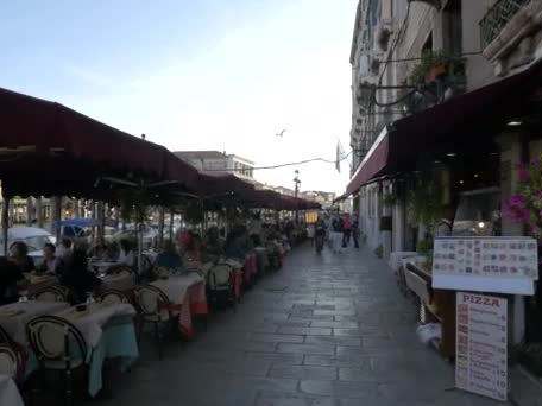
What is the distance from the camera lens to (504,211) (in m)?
5.02

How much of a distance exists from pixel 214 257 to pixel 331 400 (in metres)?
6.98

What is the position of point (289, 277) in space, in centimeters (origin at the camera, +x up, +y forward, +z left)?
(-221, 1444, -54)

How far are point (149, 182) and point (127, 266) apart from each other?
1.81 m

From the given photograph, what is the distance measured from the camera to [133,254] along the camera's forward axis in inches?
427

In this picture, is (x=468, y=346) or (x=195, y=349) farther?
(x=195, y=349)

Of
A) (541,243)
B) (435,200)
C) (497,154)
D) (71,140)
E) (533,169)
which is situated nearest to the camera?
(71,140)

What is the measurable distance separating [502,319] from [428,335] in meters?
2.16

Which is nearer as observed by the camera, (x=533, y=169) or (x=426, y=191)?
(x=533, y=169)

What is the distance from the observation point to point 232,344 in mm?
6734

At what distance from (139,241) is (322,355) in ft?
13.6

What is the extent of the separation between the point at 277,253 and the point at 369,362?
413 inches

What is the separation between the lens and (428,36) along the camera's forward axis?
35.7 feet

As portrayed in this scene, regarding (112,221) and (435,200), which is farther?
(112,221)

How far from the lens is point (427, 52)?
8.73 m

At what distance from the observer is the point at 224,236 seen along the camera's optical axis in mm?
19332

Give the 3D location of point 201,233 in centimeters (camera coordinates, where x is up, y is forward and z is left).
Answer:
(-111, 1756, 255)

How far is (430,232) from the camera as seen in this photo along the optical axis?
9.49 meters

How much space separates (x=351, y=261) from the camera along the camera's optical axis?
1912 cm

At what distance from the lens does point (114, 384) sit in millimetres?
5076

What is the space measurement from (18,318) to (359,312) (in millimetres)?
6118

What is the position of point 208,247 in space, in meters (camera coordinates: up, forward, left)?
(-1.23, 13.21, 1.72)

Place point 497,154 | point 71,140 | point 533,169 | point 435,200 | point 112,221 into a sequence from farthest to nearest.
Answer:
point 112,221
point 435,200
point 497,154
point 533,169
point 71,140
